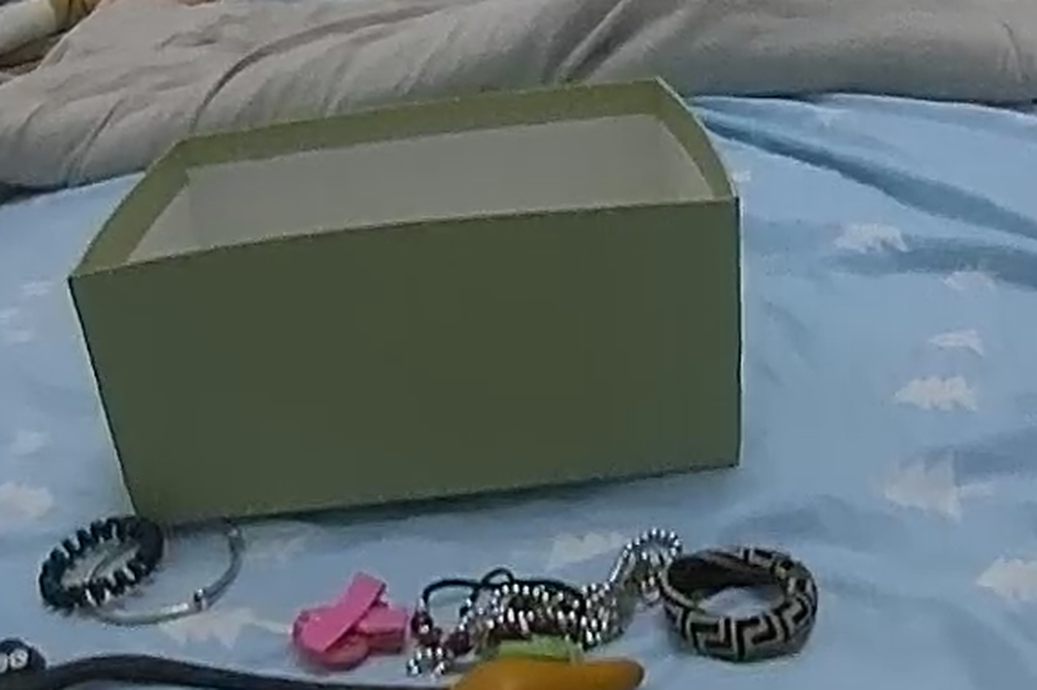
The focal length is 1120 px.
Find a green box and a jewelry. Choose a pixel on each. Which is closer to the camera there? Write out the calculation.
Green box: at (451, 298), depth ≈ 37.6 cm
Jewelry: at (763, 634), depth ≈ 32.6 cm
Compare the depths: 32.6 < 37.6
Answer: jewelry
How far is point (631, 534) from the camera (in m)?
0.39
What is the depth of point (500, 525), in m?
0.40
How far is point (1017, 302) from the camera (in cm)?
51.9
